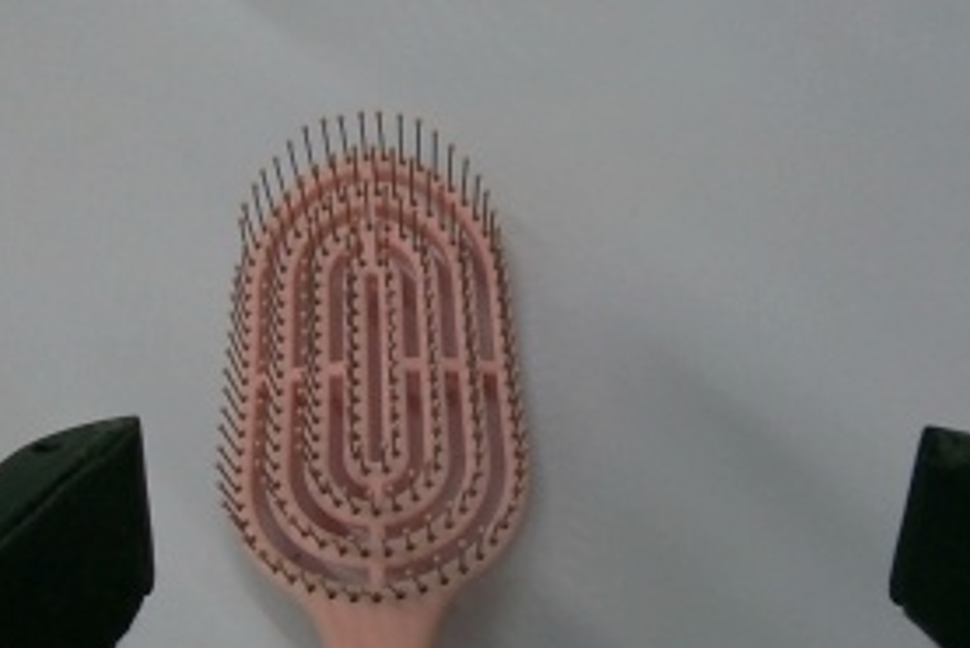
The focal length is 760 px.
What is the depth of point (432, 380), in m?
0.19
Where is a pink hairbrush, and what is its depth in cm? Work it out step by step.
Location: (376, 432)
Opposite edges: (222, 458), (527, 458)
Size in the image = 527 − 222 = 305 px
Real size ≈ 7.5 cm
Depth = focal length × real size ÷ size in the image = 760 × 7.5 ÷ 305 = 18.7 cm
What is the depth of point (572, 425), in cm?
19.4
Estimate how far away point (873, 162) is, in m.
0.23
